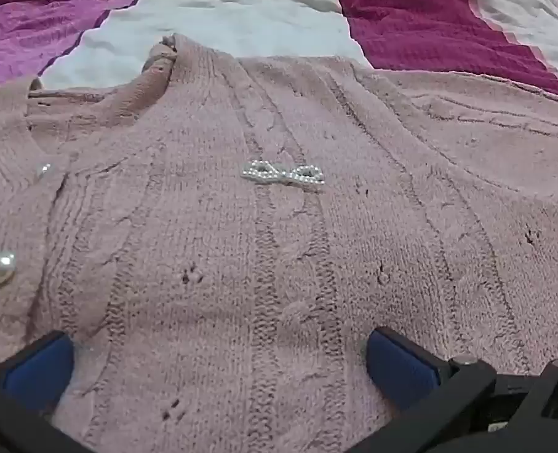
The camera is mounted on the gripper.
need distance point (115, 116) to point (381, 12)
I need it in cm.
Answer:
Just about 37.2 cm.
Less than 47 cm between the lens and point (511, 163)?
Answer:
yes
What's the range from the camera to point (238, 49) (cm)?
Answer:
It's roughly 36.2 cm from the lens.
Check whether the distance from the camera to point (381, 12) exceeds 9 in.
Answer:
yes
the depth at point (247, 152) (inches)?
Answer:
Around 8.8 in.
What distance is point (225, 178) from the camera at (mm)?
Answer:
I'd estimate 204 mm.
